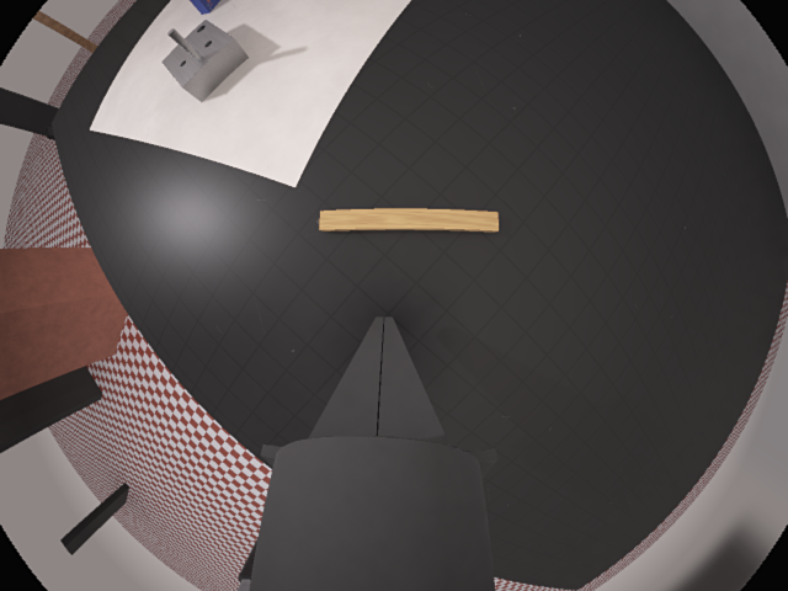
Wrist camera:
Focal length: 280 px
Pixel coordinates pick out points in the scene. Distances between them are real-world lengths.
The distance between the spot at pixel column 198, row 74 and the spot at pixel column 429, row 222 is 261 mm.
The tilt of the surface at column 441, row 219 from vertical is 90°.
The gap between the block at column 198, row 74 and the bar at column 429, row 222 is 195 mm.
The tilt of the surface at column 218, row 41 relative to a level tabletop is 1°.
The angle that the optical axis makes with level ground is 84°.
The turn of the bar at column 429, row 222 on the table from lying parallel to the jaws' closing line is 1°.
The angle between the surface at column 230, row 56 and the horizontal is 90°.
